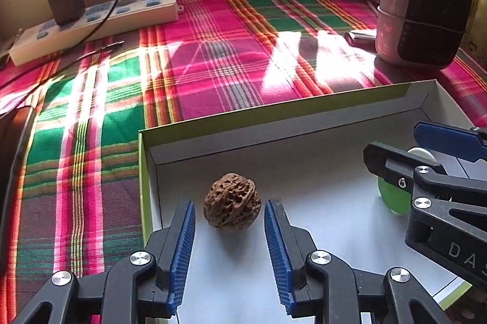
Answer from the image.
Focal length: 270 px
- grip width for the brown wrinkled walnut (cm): 2.8
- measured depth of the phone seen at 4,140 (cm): 18.6
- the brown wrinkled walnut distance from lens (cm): 12.9
